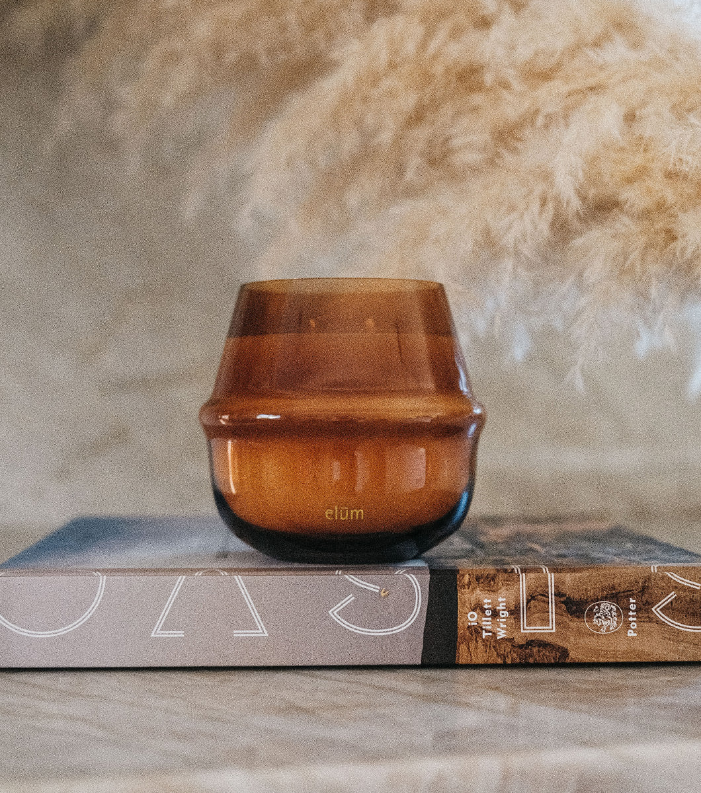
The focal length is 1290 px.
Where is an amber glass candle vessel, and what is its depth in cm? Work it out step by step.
Position in the image: (343, 419)
Edges: (338, 278), (348, 562)
Span in the image = √((348 - 338)² + (562 - 278)²) = 284 px
Physical span ≈ 9.2 cm
Depth = focal length × physical span / span in the image = 1290 × 9.2 / 284 = 41.8 cm
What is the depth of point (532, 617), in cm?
41.3
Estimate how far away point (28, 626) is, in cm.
41.0
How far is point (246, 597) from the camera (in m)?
0.409
